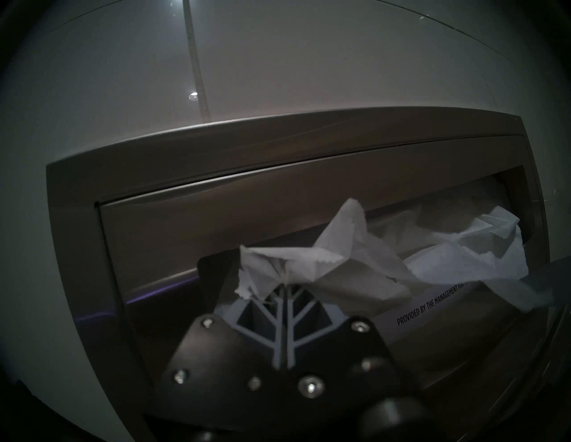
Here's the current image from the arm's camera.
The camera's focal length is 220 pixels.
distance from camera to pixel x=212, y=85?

Roughly 10.5 centimeters.

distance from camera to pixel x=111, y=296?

Roughly 7.9 centimeters.

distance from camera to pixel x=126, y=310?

Roughly 8.0 centimeters.

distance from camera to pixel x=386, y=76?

Roughly 13.8 centimeters.

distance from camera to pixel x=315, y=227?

Roughly 11.8 centimeters.

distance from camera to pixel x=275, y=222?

Roughly 10.1 centimeters.

